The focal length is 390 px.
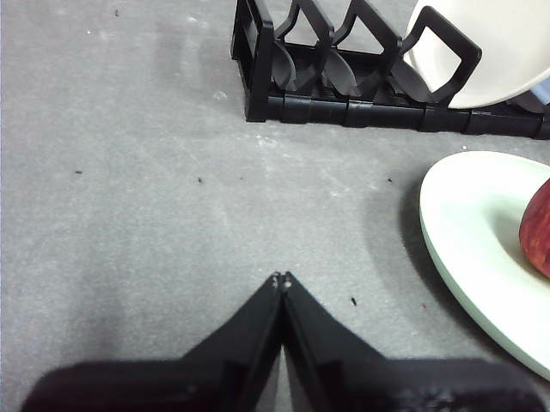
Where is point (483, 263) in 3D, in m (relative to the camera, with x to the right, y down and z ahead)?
(0.130, 0.037, 0.253)

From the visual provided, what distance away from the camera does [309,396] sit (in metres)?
0.081

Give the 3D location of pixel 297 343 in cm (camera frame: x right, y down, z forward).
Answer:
(0.4, 3.2, 9.2)

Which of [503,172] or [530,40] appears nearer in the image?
[503,172]

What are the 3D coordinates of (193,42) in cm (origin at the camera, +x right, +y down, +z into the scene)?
(-8.6, -16.1, 38.4)

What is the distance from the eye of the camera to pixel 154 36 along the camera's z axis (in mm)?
375

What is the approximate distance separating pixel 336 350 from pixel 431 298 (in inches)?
6.65

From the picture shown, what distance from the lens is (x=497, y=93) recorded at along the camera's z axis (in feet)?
1.101

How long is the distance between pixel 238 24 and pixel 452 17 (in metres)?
0.224

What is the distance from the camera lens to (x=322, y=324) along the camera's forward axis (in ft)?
0.305

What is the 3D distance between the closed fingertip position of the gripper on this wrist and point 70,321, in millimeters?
111

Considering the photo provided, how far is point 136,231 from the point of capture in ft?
0.711

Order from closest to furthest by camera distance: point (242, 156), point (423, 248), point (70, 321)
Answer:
point (70, 321) < point (423, 248) < point (242, 156)

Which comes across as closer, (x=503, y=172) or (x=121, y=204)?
(x=121, y=204)

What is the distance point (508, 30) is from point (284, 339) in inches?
14.89

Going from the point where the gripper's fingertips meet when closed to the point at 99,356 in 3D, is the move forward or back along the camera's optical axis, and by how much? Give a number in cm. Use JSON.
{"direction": "forward", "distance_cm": 4.5}

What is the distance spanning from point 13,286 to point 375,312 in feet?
0.590

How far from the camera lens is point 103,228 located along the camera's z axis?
8.38 inches

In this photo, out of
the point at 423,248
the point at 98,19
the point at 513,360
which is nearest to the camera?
the point at 513,360

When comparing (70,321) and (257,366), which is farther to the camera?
(70,321)

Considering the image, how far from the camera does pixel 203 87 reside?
33.2 cm

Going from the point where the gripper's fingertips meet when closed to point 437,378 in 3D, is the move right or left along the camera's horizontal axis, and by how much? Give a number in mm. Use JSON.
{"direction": "right", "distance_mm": 20}

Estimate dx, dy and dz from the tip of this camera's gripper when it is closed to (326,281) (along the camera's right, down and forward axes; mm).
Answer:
(25, 13, 99)

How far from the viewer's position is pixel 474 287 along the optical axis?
235 millimetres

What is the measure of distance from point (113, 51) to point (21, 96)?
96 mm

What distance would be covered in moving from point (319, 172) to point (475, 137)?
0.617 ft

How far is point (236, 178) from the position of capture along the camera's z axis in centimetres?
26.4
